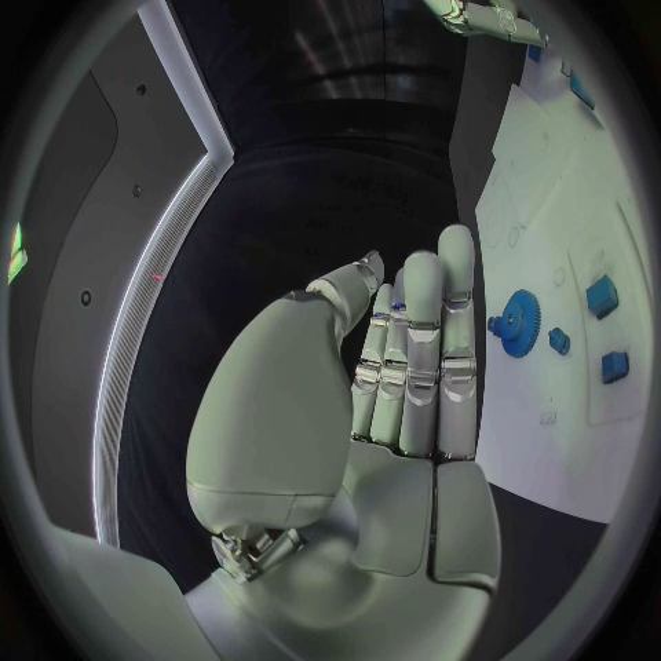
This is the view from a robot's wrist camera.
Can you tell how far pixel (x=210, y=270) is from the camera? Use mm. Approx. 910mm.
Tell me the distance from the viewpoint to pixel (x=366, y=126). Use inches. Approx. 30.9in.
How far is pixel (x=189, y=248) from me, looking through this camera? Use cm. Approx. 102.3cm.
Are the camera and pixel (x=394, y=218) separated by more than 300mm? Yes.
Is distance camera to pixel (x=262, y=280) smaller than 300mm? No.
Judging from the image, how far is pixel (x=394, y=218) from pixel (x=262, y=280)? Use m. Approx. 0.625m.
